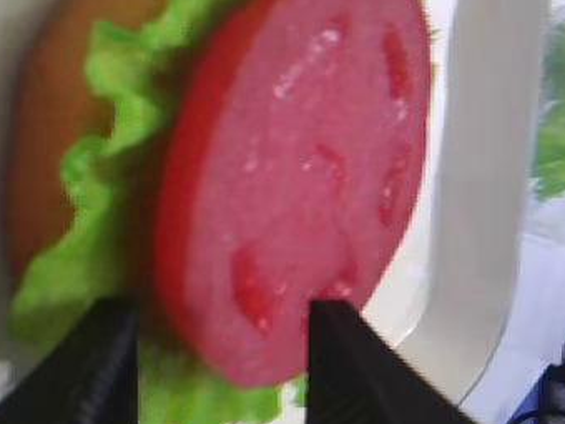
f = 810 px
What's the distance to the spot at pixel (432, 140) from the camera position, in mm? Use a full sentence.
The estimated depth of the spot at pixel (432, 140) from the camera is 257 millimetres.
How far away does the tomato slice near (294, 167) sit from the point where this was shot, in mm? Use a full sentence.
From the lens, the tomato slice near (294, 167) is about 137 millimetres away.
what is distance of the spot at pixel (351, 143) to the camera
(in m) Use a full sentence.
From the lens, the spot at pixel (351, 143) is about 0.153 metres away.
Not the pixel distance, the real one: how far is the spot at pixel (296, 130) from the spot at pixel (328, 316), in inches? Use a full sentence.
The spot at pixel (296, 130) and the spot at pixel (328, 316) are 1.4 inches apart.
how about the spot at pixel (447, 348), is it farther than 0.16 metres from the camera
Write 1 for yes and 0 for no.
1
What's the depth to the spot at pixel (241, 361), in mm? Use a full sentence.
The estimated depth of the spot at pixel (241, 361) from the camera is 140 millimetres.
